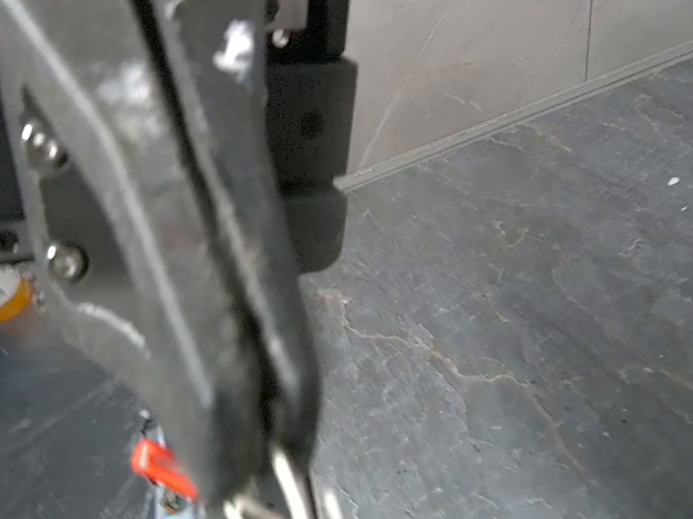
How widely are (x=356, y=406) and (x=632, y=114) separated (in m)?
0.412

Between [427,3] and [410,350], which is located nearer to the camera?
[410,350]

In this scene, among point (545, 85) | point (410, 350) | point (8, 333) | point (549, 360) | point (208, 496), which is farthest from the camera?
point (545, 85)

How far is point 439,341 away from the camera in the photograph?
0.487 m

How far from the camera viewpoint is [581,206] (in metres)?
0.553

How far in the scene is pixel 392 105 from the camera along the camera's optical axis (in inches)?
27.25

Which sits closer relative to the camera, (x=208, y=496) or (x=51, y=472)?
(x=208, y=496)

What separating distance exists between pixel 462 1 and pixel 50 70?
640 millimetres

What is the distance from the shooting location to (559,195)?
0.568 meters

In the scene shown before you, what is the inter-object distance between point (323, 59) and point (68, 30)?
0.066 meters

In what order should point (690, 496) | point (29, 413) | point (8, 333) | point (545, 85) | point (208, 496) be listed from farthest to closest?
point (545, 85), point (8, 333), point (29, 413), point (690, 496), point (208, 496)

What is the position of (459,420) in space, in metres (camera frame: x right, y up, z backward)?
(0.083, -0.118, -0.438)

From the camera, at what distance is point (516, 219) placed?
0.560m

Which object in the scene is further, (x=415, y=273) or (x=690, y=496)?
(x=415, y=273)

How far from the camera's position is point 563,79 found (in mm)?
734

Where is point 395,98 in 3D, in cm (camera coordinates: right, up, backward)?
(5.3, 18.6, -68.7)

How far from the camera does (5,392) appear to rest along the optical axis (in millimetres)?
557

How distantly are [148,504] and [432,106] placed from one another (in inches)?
21.15

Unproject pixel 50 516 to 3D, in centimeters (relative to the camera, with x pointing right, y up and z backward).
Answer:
(-26.7, -21.8, -44.7)

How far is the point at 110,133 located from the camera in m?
0.059

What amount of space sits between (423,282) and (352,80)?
16.50 inches

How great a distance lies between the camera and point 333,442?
0.446 m

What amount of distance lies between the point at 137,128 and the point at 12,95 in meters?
0.035
